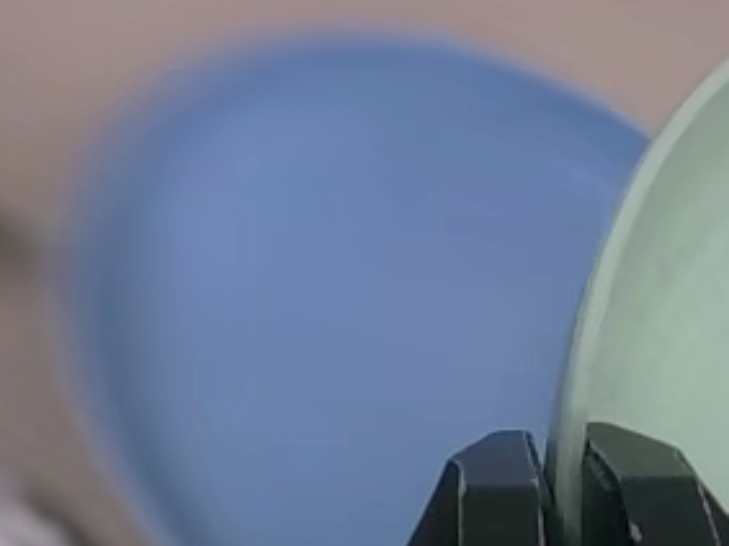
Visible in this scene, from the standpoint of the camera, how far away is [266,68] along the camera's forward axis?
256 mm

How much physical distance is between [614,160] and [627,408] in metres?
0.182

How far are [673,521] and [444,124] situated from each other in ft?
0.677

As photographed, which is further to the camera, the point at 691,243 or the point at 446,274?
the point at 446,274

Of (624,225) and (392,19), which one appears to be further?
(392,19)

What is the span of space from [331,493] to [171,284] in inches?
2.21

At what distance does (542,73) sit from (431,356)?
124mm

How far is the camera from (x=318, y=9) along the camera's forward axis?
301mm

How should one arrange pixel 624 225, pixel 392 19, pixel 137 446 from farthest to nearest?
pixel 392 19 → pixel 137 446 → pixel 624 225

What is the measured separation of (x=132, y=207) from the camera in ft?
0.737

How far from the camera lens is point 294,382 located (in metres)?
0.221

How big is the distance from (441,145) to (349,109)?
0.027 metres

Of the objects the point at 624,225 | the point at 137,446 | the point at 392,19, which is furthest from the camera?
the point at 392,19

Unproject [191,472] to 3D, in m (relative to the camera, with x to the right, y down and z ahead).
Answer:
(-0.034, 0.039, 0.198)

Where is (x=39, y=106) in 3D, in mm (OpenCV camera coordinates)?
(-73, -37, 239)

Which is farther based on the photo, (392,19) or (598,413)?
(392,19)

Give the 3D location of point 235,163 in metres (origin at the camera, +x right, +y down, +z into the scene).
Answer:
(-0.030, -0.025, 0.242)

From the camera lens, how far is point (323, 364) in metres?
0.228

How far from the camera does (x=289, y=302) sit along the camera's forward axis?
232 mm

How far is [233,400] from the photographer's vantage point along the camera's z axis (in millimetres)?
212

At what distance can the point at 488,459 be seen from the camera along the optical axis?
0.086 metres

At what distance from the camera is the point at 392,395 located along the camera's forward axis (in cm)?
22.9

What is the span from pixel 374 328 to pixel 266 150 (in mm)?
50
